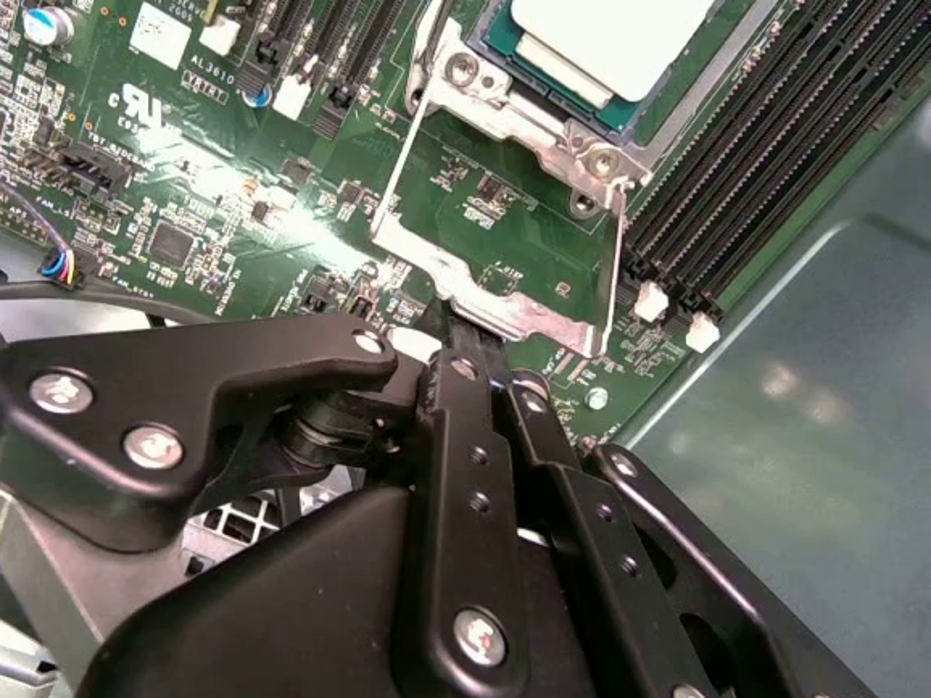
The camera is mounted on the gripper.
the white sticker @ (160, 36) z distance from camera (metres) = 0.165
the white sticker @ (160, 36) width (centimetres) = 1.3
